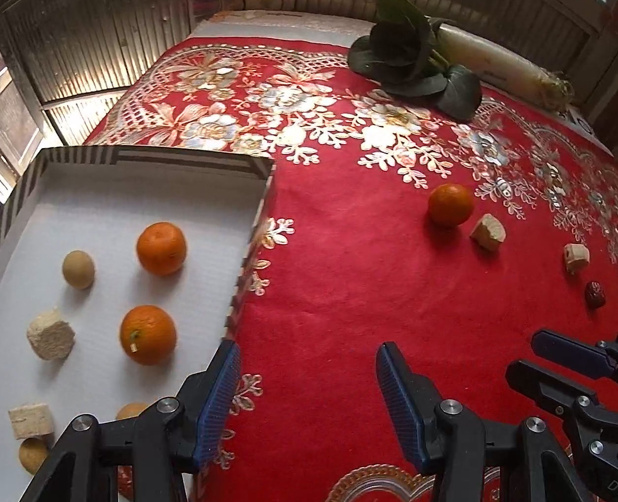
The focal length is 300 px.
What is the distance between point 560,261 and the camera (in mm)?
216

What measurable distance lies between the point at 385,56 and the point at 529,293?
297 millimetres

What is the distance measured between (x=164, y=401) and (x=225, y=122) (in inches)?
9.40

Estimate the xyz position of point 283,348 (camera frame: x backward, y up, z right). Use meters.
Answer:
(-0.163, -0.055, -0.014)

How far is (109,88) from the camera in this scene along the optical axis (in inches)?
24.78

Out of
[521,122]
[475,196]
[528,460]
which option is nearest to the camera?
[528,460]

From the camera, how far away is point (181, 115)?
0.820 feet

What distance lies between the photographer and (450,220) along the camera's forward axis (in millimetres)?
201

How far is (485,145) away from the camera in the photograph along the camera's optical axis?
0.273 m

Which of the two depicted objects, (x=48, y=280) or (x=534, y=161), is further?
(x=534, y=161)

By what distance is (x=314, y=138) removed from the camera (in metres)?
0.245

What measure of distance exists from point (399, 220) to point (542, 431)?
0.175 m

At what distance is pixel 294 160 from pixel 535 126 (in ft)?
1.207

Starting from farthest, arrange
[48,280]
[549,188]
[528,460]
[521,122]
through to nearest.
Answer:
[521,122]
[549,188]
[48,280]
[528,460]

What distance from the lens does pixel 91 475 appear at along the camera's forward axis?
0.042 m

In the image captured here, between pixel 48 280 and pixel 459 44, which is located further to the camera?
pixel 459 44

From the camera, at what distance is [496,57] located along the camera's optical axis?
0.314m

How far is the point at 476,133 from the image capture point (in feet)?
0.919

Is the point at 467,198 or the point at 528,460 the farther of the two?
the point at 467,198

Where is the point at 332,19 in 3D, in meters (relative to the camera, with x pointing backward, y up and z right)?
(-0.420, 0.411, 0.041)

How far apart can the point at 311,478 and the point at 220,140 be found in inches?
9.91

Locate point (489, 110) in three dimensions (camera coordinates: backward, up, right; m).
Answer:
(-0.314, 0.188, 0.233)
